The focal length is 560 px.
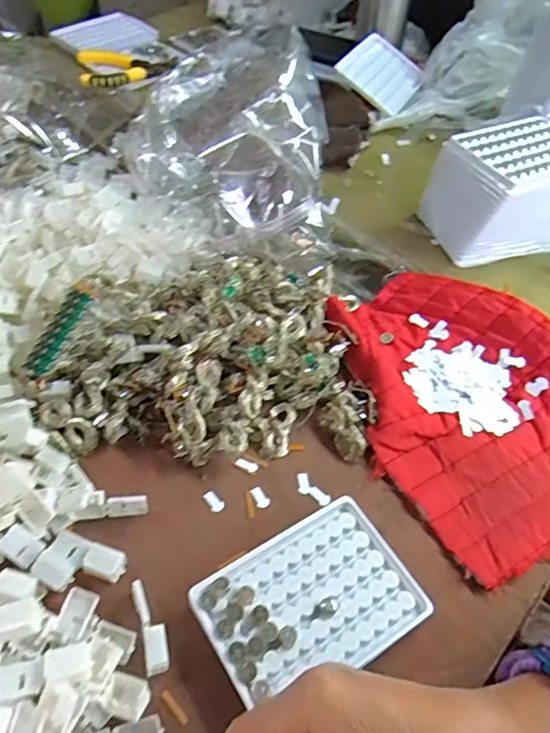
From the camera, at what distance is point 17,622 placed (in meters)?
0.343

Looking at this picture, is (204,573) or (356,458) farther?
(356,458)

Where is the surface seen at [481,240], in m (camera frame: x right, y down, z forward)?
(0.197, -0.121, 0.531)

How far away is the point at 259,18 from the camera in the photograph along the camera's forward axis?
896 millimetres

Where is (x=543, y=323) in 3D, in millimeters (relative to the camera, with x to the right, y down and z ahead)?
(237, -38, 490)

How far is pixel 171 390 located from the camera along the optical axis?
439mm

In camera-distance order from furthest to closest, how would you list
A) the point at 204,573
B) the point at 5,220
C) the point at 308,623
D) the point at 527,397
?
the point at 5,220 → the point at 527,397 → the point at 204,573 → the point at 308,623

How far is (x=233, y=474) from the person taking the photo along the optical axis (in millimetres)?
439

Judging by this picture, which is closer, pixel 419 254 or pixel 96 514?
pixel 96 514

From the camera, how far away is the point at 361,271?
1.868 feet

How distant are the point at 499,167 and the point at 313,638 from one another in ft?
1.382

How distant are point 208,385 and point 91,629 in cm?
19.3

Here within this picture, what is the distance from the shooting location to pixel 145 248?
1.792 feet

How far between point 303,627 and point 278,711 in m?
0.116

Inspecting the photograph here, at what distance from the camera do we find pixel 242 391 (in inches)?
17.63

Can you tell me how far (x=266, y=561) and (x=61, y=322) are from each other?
252mm

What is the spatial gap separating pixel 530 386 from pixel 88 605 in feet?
1.287

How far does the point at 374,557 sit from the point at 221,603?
108 millimetres

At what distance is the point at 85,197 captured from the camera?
0.586m

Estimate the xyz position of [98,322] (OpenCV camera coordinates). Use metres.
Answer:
(-0.154, -0.038, 0.486)

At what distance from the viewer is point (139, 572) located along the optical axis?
385 mm

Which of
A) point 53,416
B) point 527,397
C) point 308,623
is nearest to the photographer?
point 308,623

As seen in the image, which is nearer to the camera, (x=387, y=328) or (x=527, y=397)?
(x=527, y=397)
